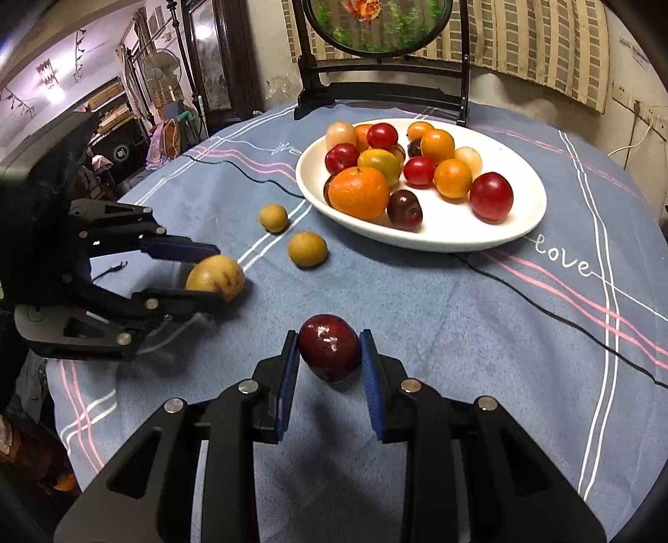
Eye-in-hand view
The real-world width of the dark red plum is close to 0.031 m.
